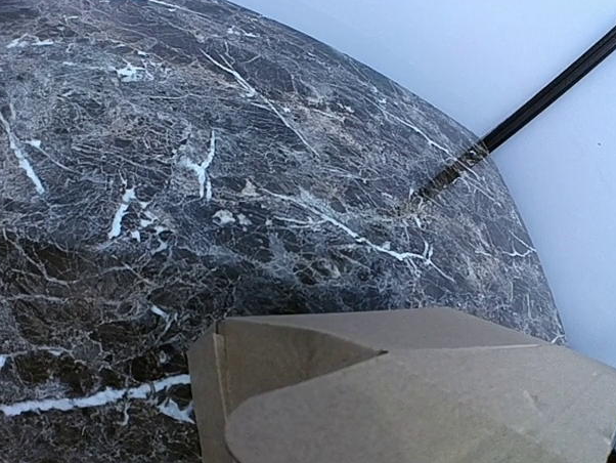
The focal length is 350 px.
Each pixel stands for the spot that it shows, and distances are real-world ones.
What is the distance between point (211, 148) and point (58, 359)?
0.186 metres

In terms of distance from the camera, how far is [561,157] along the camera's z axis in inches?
24.69

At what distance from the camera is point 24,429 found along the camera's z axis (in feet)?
0.353

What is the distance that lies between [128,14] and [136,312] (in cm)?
31.5

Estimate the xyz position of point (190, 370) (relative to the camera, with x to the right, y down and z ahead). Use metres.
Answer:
(-0.061, 0.072, 0.166)

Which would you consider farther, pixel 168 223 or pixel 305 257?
pixel 305 257

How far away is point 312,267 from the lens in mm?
257

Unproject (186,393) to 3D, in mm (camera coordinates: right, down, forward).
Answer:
(-64, 86, 165)

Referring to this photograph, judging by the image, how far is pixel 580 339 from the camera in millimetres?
521

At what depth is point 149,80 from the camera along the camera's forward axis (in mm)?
262

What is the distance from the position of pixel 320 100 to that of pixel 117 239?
28.7 centimetres

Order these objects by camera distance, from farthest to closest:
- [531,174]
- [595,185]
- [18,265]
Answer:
[531,174]
[595,185]
[18,265]

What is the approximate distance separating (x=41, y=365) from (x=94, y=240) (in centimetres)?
7.8

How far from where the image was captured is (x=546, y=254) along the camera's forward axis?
2.054 feet

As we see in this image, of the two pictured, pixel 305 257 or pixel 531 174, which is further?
pixel 531 174

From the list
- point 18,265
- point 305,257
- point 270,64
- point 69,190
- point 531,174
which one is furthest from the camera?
point 531,174

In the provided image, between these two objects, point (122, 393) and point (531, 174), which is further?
point (531, 174)

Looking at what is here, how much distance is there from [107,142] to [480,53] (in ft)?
2.168

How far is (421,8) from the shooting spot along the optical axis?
1.602 ft

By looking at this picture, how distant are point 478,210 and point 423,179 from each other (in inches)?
5.20

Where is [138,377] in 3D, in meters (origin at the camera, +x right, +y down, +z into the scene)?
(-0.087, 0.075, 0.155)

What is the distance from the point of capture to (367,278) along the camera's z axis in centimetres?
28.4

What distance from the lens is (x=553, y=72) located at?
605mm
